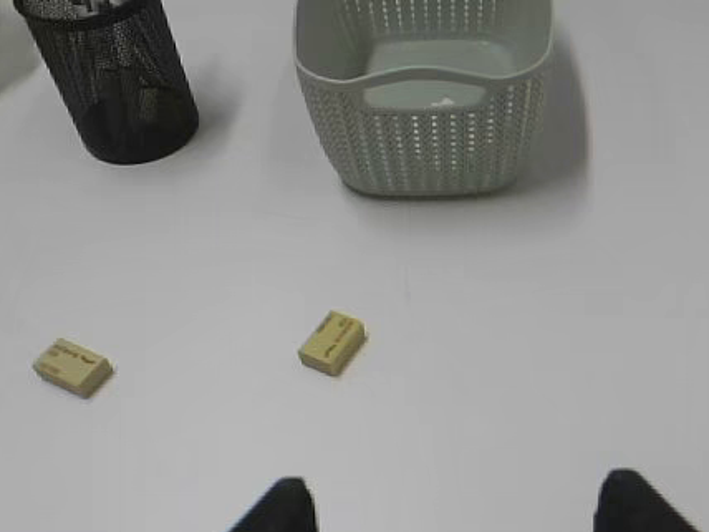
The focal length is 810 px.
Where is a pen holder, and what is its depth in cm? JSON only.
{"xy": [108, 50], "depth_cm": 47.1}
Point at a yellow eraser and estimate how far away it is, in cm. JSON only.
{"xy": [75, 368], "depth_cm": 40.7}
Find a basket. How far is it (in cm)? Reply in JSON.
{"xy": [395, 120], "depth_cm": 43.7}
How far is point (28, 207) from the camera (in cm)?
49.9
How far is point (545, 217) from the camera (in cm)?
47.8
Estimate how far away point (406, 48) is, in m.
0.591
